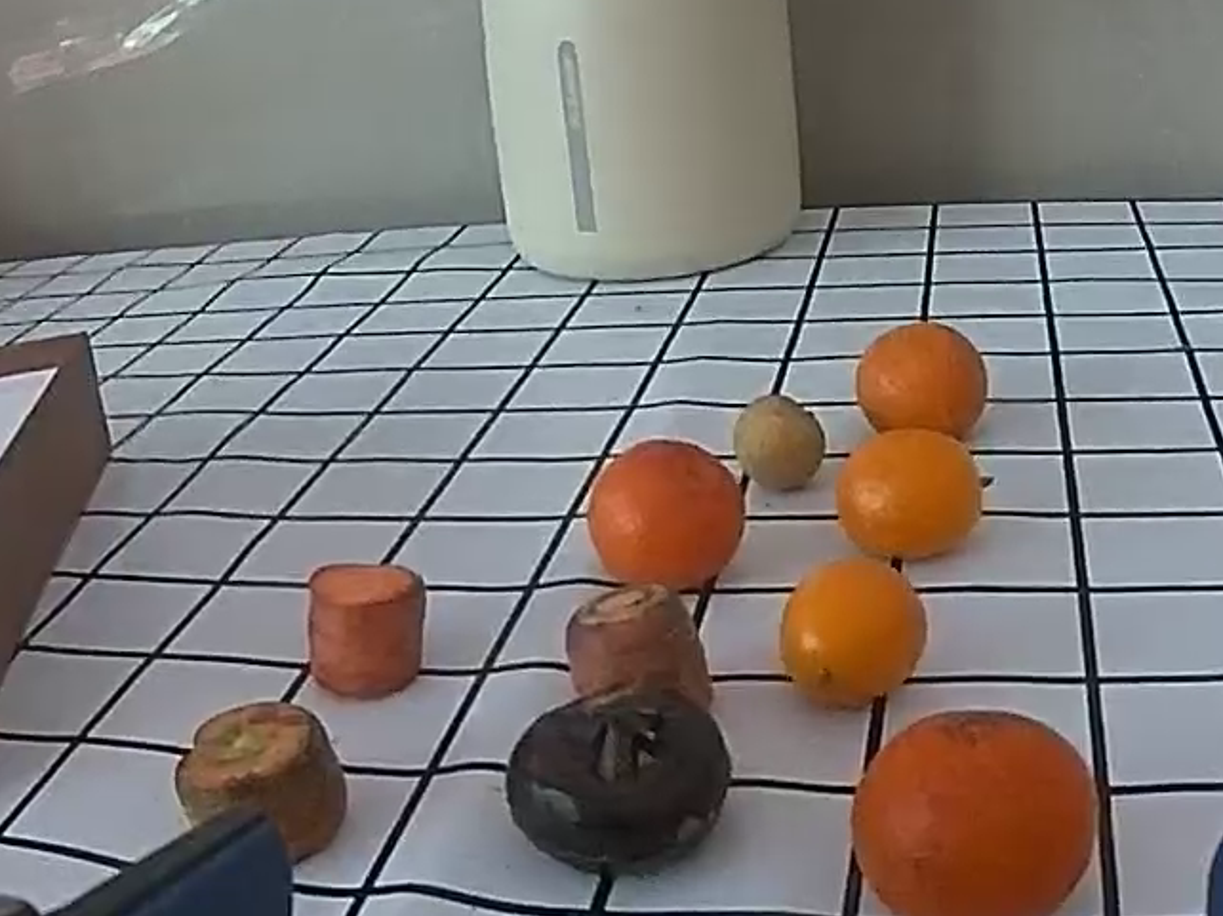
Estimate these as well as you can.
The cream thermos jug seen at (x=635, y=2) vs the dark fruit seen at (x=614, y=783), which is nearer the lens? dark fruit
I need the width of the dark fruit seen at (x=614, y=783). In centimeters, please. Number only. 4.2
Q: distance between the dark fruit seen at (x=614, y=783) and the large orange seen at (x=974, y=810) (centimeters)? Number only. 6.8
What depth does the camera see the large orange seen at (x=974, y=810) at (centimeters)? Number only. 23.1
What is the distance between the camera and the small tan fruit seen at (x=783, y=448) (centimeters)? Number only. 40.0
